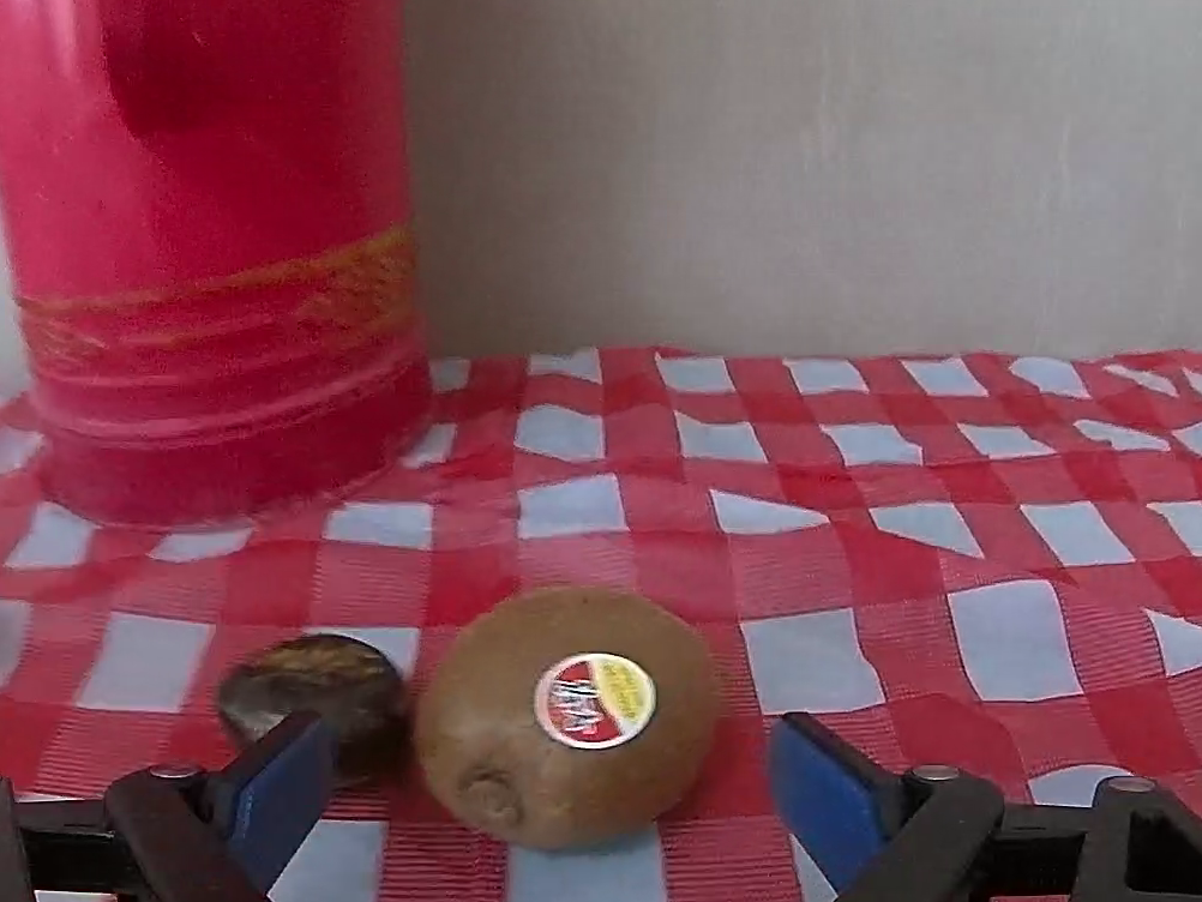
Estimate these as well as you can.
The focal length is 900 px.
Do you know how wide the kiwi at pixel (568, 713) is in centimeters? 5.4 cm
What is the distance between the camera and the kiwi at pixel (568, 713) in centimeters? 14.8 cm from the camera.
